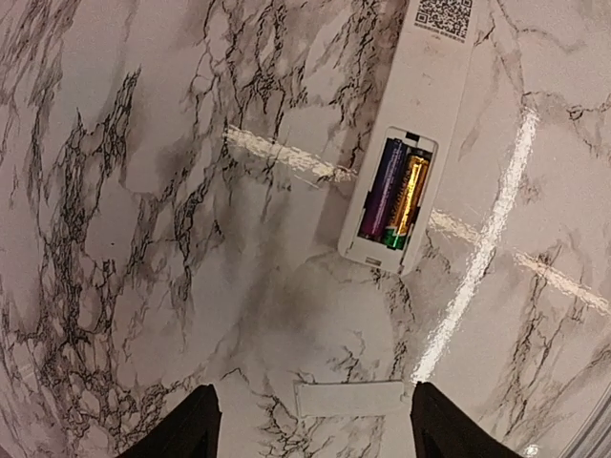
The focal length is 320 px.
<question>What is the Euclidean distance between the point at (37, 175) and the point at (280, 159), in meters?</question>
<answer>roughly 0.195 m</answer>
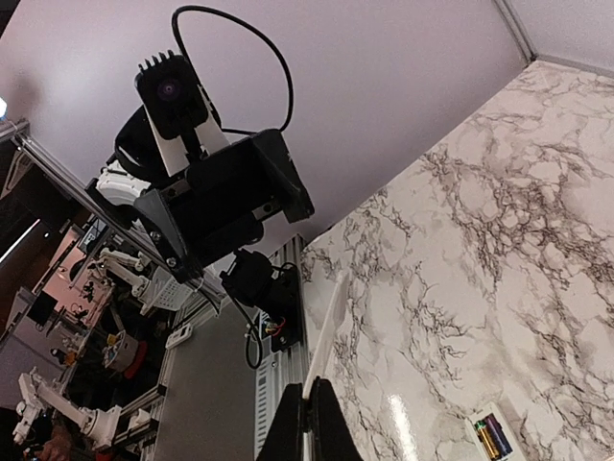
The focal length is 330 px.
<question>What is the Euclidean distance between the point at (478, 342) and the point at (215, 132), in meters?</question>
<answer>roughly 0.341 m</answer>
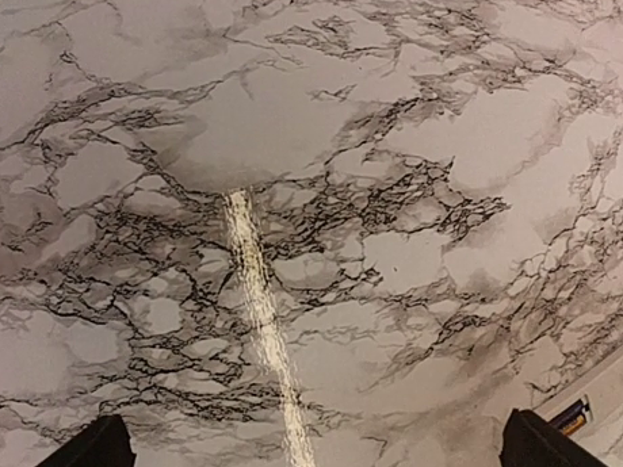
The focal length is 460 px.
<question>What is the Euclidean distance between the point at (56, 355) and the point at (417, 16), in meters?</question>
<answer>roughly 0.373 m</answer>
